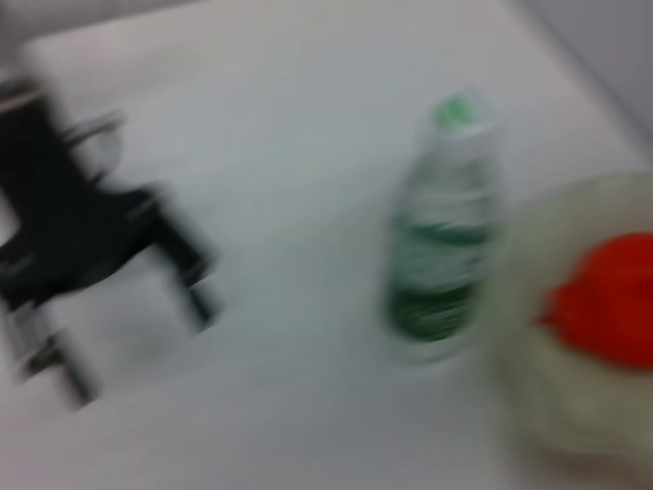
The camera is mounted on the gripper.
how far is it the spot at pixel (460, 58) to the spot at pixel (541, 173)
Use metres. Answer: Estimated: 0.153 m.
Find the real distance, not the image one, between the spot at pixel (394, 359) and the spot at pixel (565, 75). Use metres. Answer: ~0.321 m
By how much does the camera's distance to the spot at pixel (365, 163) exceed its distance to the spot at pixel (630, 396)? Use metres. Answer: My estimate is 0.131 m.
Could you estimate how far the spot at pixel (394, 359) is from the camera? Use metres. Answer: Depth: 0.394 m.
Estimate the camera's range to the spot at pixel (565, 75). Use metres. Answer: Somewhere near 0.552 m.
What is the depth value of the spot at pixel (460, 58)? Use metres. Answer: That's 0.575 m.
